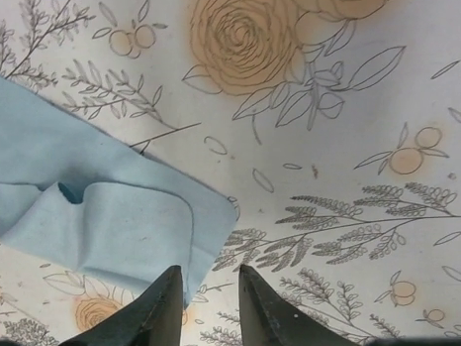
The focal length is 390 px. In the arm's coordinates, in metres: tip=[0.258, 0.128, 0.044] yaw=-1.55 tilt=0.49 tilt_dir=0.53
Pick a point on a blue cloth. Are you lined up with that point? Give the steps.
Blue cloth: pixel (66, 195)
Spot straight below the gripper: (228, 235)
Offset right in the picture ≈ -0.076 m
Offset up in the picture ≈ 0.018 m
Picture right, in the arm's axes = (cos(yaw), sin(yaw)) = (cos(-1.55), sin(-1.55)) = (0.021, -1.000)
Picture up, in the arm's axes = (-sin(yaw), cos(yaw)) = (1.000, 0.021)
Move = offset right * picture right + offset up * picture up = -0.076 * (0.021, -1.000) + 0.018 * (1.000, 0.021) = (0.016, 0.076) m
New position = tip + move = (0.258, 0.128) + (0.016, 0.076) = (0.274, 0.204) m
Distance to move = sqrt(0.016^2 + 0.076^2) = 0.078 m
Lined up (within 0.02 m)? 0.078 >= 0.02, so no
